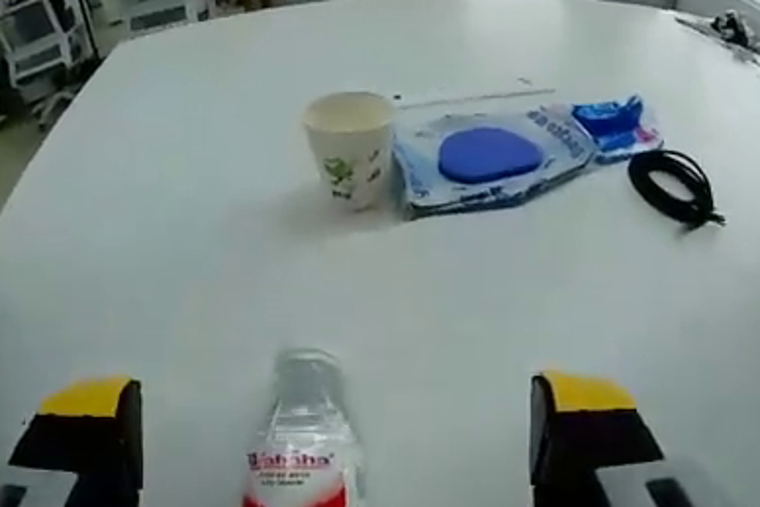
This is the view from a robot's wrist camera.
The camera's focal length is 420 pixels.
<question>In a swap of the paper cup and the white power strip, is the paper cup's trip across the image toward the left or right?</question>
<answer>right</answer>
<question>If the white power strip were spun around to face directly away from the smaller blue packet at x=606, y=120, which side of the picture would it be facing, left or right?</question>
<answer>left</answer>
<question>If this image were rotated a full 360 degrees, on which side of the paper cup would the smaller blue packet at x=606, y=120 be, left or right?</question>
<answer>right</answer>
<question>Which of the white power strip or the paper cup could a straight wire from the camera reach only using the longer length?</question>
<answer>the white power strip</answer>
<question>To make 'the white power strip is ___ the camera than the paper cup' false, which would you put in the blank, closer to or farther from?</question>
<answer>closer to</answer>
